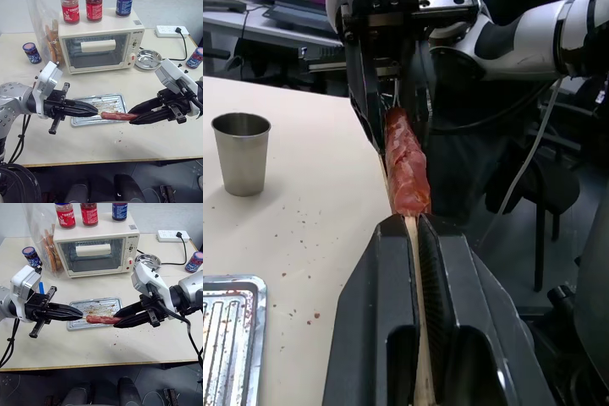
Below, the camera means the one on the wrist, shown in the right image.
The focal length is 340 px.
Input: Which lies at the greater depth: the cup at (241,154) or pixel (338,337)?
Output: the cup at (241,154)
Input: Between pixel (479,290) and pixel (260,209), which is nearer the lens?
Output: pixel (479,290)
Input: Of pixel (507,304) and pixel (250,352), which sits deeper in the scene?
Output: pixel (250,352)
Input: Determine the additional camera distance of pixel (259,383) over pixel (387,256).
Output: 13.5 cm
